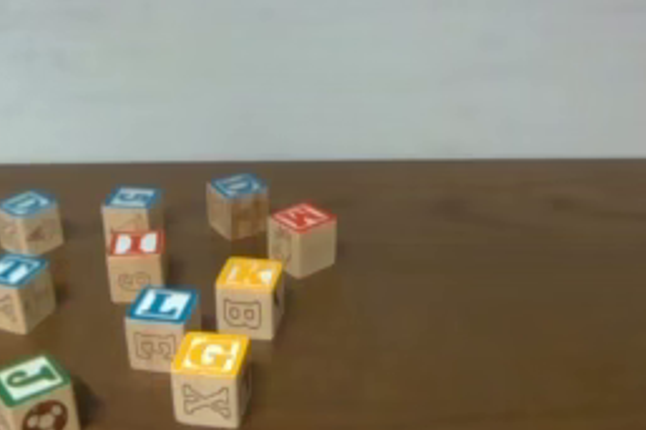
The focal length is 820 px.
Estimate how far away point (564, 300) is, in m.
0.439
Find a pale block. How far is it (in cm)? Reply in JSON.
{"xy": [26, 385], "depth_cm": 34.6}
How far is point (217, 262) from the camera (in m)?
0.488
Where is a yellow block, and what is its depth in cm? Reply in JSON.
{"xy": [212, 355], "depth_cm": 35.7}
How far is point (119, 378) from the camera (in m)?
0.397
